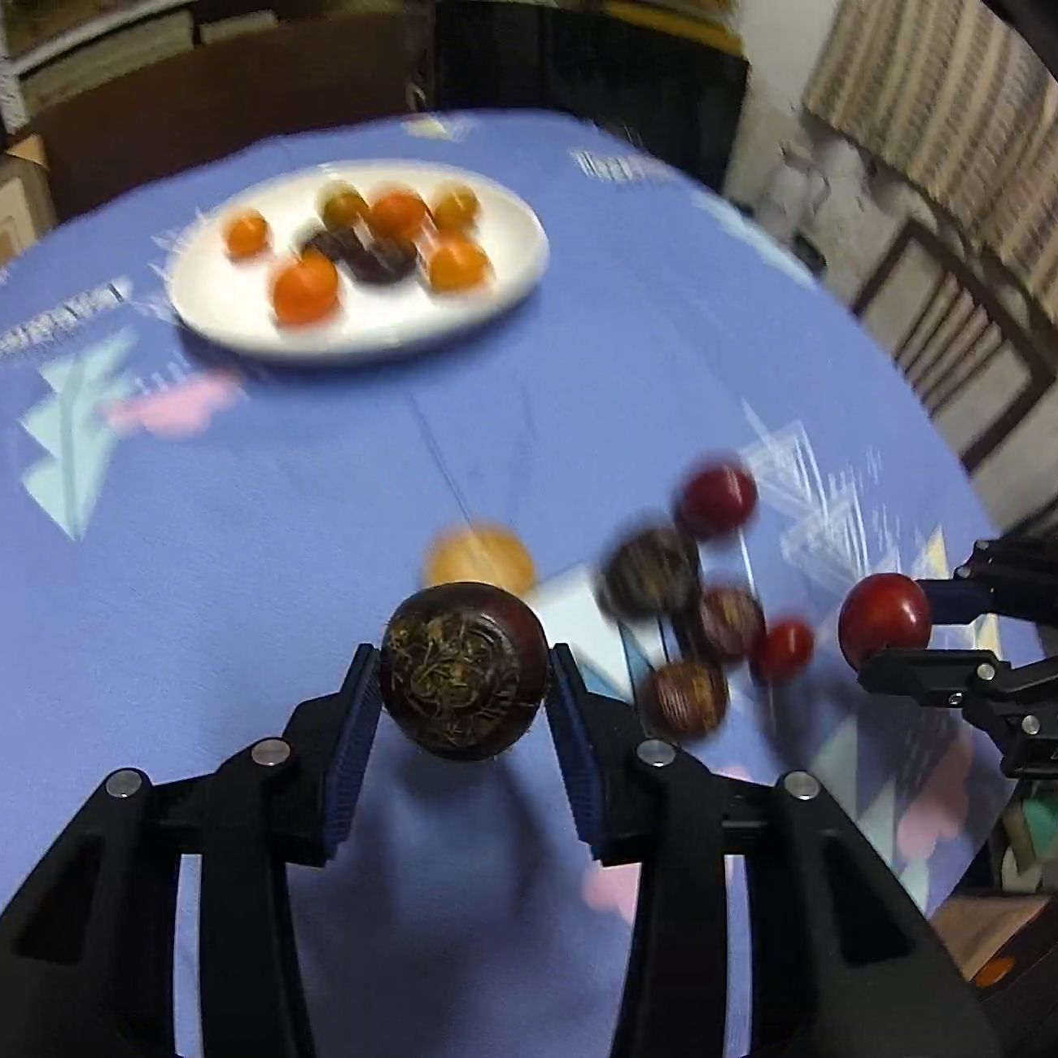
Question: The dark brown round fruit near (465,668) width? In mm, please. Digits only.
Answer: 39

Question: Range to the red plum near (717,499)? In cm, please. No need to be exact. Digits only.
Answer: 21

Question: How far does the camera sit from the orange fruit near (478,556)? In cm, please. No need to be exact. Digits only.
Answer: 19

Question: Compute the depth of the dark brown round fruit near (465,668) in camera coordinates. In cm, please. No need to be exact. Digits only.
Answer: 10

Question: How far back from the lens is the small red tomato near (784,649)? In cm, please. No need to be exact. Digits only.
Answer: 18

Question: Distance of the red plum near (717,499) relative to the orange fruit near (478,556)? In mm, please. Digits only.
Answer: 116

